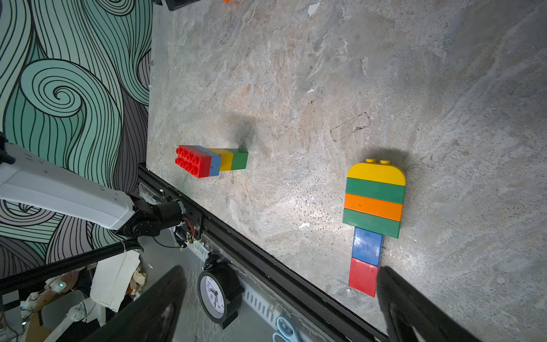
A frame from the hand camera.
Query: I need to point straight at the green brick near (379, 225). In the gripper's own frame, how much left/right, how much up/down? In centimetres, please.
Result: right 11.8cm, down 7.0cm
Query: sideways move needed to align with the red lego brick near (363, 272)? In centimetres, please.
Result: right 10.6cm
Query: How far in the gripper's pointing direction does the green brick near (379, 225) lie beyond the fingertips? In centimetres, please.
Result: ~11.6cm
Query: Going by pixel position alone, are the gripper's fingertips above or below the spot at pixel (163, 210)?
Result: below
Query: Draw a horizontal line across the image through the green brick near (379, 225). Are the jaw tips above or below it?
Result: below
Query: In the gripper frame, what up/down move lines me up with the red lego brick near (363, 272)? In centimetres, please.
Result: down 13.0cm
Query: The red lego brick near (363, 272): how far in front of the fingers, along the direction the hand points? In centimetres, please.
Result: ~10.2cm
